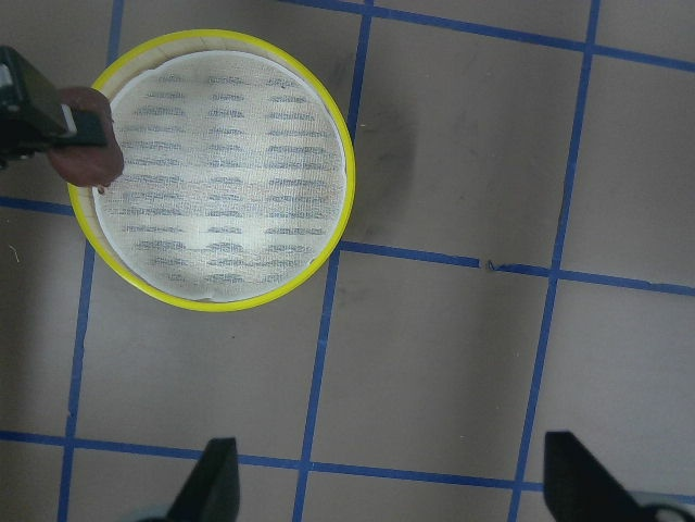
So how far away from us is the spot at pixel (295, 395) in this picture? In inches, please. Round it.
Answer:
21 inches
Given the spot at pixel (392, 498) and the spot at pixel (209, 106), return the one closer to the camera.
Answer:
the spot at pixel (209, 106)
Camera-to-spot at pixel (672, 135) range? In inches, please. Round it.
Answer:
21 inches
Estimate depth: the spot at pixel (528, 418). In inches, please. Round it.
Answer:
22 inches
What's the camera's distance to the spot at pixel (464, 307)? In inches, please. Round it.
Answer:
21 inches
The spot at pixel (627, 138) is how far from the camera? In inches, please. Round it.
Answer:
21 inches
